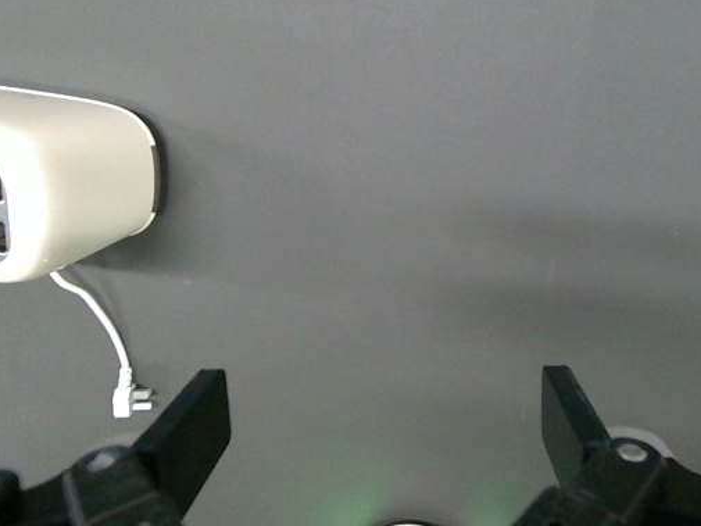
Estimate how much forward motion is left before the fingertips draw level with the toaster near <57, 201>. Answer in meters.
0.245
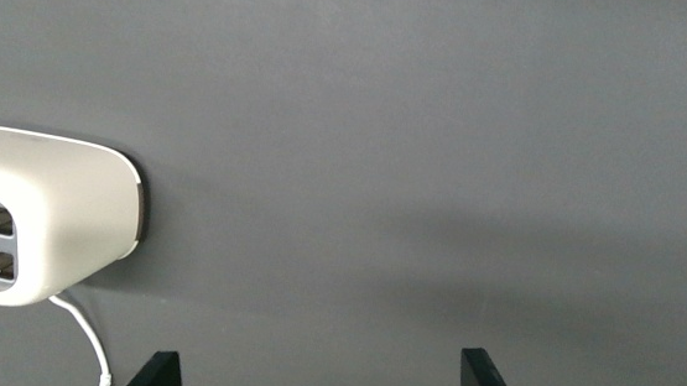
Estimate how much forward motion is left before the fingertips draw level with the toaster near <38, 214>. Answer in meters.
0.236
